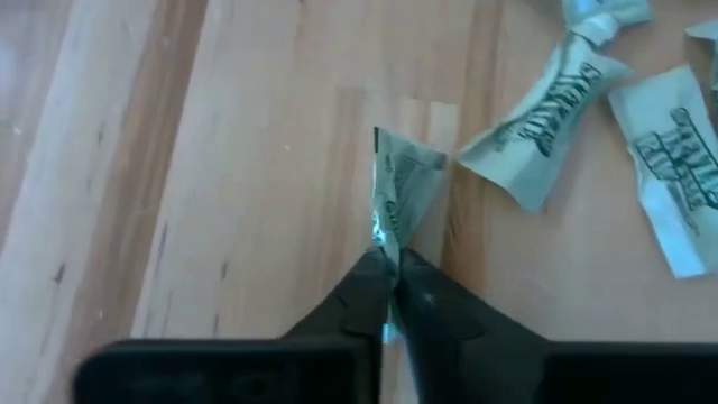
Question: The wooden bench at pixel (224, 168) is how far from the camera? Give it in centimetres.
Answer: 11.4

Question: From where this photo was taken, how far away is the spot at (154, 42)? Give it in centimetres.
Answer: 11.8

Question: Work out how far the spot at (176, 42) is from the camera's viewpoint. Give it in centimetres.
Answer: 11.8

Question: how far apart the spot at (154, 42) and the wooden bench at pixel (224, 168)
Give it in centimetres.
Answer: 4.9

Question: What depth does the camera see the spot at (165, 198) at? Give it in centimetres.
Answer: 11.2

